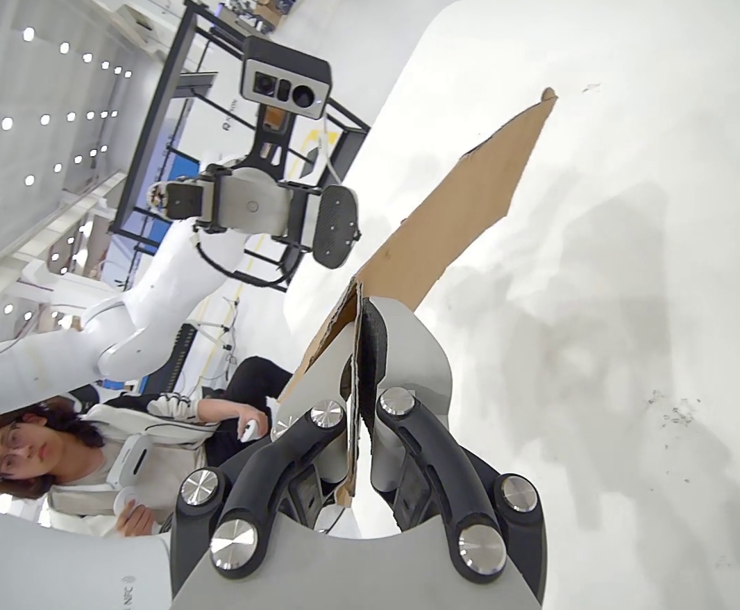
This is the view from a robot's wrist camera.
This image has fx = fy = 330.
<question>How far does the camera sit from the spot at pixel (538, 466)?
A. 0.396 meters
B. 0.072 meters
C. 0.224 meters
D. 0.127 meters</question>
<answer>C</answer>
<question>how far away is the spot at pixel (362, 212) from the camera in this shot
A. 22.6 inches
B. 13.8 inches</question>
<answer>A</answer>
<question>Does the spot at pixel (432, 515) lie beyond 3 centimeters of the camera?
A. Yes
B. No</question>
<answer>A</answer>
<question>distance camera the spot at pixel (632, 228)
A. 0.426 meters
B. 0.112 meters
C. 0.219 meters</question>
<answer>C</answer>
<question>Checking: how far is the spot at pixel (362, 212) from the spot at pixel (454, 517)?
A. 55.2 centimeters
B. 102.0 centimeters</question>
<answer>A</answer>
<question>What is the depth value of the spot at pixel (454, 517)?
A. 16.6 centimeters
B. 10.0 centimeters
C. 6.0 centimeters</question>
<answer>C</answer>
